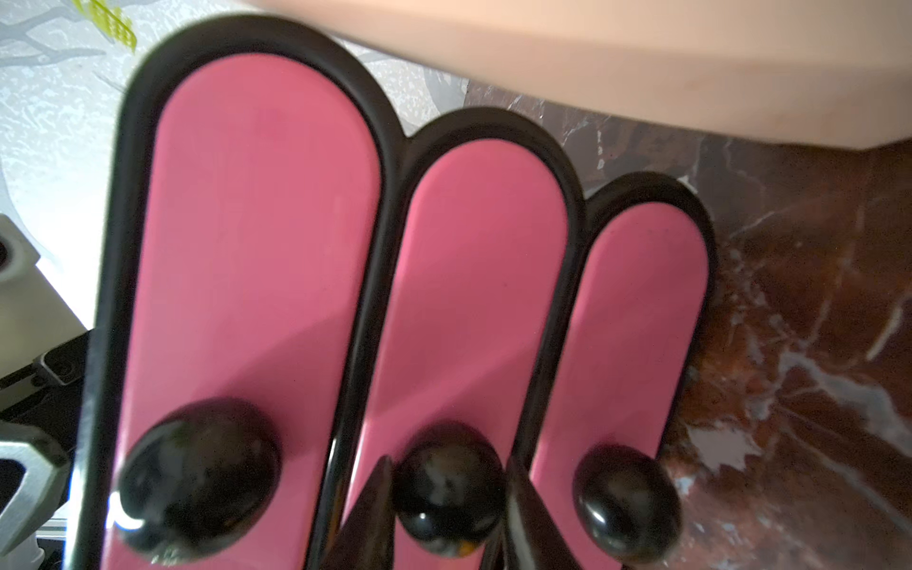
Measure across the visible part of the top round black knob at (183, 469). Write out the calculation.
Actual size ≈ 2.9 cm
Edges: (144, 435), (250, 527)
Size in pixels = √((250 - 144)² + (527 - 435)²) = 140 px
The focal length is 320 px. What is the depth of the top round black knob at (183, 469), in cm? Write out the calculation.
Depth = focal length × actual size / size in pixels = 320 × 2.9 / 140 = 6.6 cm
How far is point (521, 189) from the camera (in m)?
0.09
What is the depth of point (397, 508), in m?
0.08
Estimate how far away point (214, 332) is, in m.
0.08
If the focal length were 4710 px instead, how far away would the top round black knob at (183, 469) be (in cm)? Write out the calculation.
Depth = focal length × actual size / size in pixels = 4710 × 2.9 / 140 = 97.6 cm
